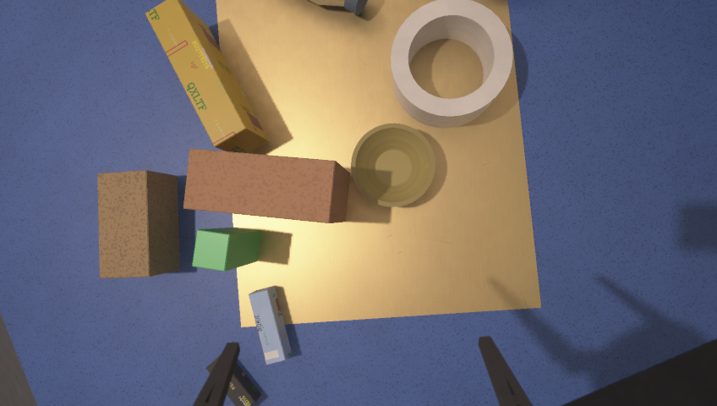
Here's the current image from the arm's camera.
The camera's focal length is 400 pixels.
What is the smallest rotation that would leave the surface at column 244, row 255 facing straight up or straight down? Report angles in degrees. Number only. 90
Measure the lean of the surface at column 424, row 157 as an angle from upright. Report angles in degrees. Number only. 38
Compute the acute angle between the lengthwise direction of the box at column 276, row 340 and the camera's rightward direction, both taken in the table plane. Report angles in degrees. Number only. 75
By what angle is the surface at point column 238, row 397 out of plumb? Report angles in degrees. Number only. 90
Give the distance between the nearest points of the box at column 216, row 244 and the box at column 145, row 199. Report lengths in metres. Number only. 0.06
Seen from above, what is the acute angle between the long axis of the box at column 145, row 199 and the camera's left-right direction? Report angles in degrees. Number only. 87
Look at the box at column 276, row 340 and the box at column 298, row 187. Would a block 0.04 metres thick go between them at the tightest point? yes
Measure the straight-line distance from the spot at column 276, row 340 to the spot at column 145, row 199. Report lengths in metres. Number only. 0.18
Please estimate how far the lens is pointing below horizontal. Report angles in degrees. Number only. 84
